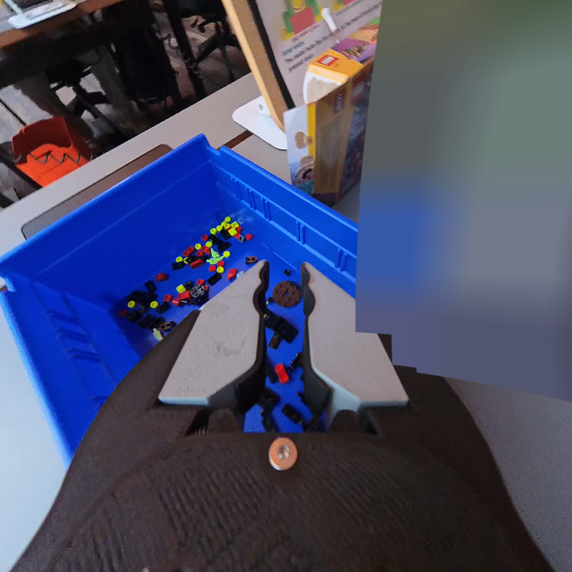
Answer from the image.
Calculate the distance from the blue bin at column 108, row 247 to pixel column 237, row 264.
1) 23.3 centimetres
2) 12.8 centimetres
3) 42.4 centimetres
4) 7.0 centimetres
2
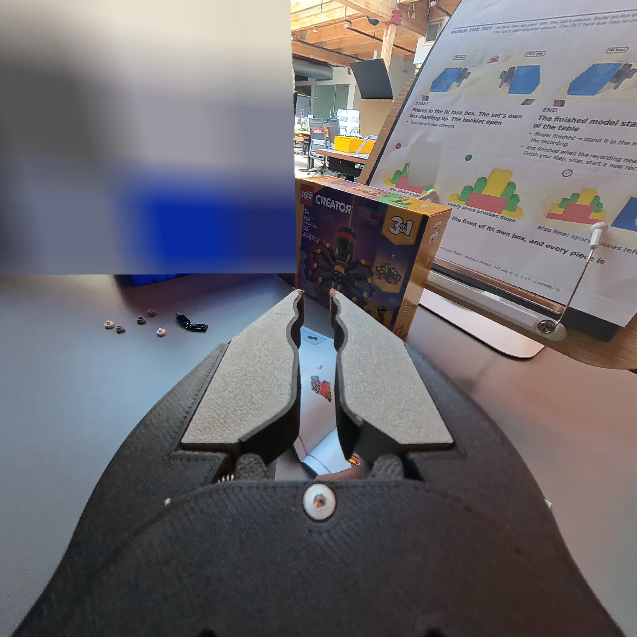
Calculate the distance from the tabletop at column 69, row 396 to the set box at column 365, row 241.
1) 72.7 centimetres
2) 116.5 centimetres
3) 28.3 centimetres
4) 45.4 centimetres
3
